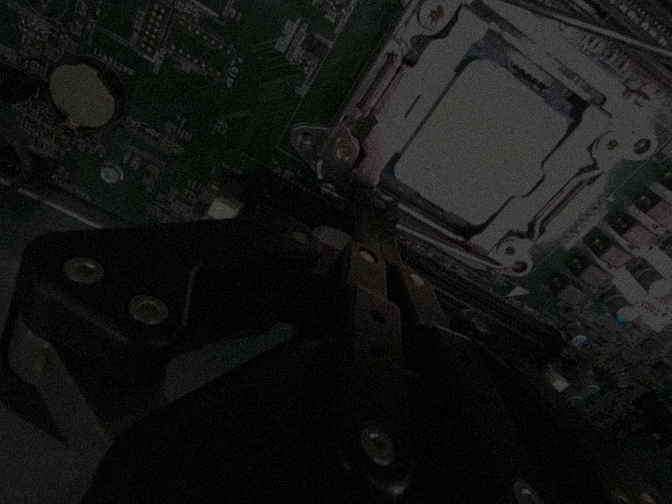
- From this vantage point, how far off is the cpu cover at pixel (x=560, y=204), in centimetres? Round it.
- Looks like 15 cm.
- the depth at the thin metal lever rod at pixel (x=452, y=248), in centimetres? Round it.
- Roughly 17 cm from the viewpoint.
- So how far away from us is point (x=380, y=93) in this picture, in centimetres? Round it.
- Around 13 cm.
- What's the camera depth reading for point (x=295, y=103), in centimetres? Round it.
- Looks like 14 cm.
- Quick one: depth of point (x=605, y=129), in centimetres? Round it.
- The depth is 14 cm.
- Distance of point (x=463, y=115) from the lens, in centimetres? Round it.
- I'd estimate 13 cm.
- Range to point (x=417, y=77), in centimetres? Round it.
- Somewhere near 13 cm.
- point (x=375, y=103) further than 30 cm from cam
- Nope.
